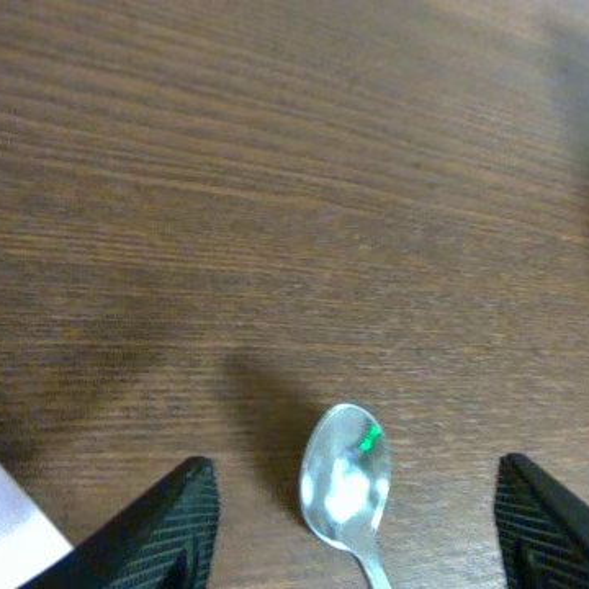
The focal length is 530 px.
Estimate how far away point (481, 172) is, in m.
0.206
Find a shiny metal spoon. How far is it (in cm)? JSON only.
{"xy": [346, 468], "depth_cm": 13.5}
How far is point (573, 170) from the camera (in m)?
0.234
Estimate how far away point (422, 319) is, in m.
0.173
